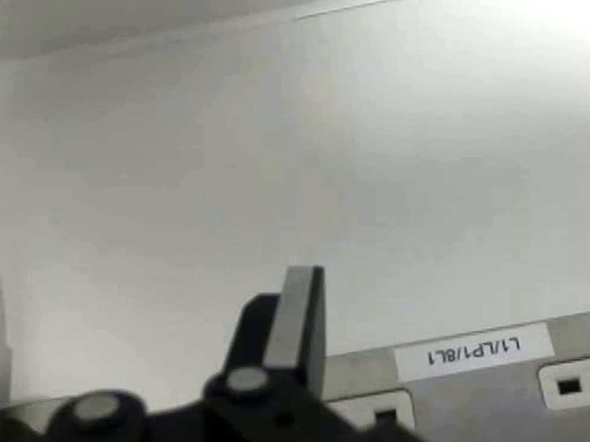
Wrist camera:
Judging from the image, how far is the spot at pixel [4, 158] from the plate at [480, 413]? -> 8.8 inches
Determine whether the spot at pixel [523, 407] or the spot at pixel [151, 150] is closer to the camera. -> the spot at pixel [523, 407]
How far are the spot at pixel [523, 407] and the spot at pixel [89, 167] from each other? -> 7.8 inches
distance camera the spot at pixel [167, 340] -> 11.7 inches
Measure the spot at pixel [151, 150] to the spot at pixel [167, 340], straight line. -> 3.4 inches
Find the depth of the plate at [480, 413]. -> 10.1 inches
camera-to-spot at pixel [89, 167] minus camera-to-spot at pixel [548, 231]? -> 2.5 inches
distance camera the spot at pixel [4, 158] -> 14.1 inches
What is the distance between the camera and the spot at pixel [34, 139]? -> 14.2 inches
